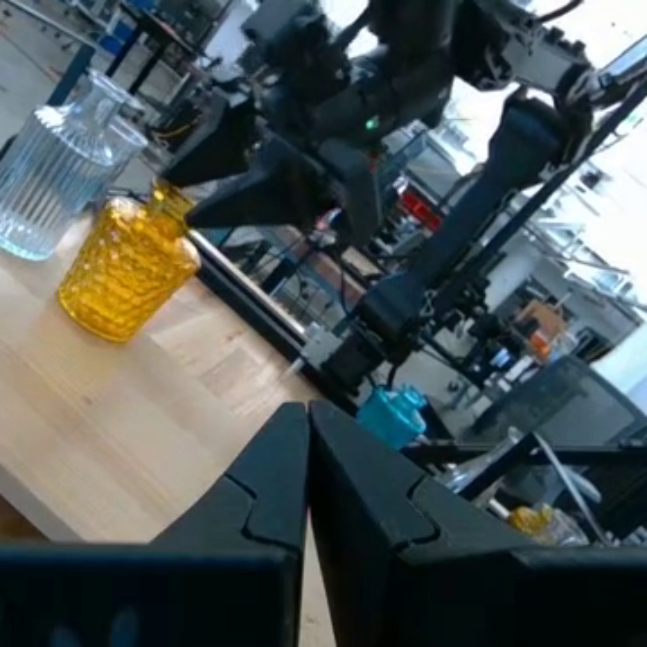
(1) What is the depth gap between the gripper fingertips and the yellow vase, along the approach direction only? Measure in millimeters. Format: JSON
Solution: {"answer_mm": 260}
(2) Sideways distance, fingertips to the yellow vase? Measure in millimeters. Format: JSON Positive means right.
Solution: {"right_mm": -87}
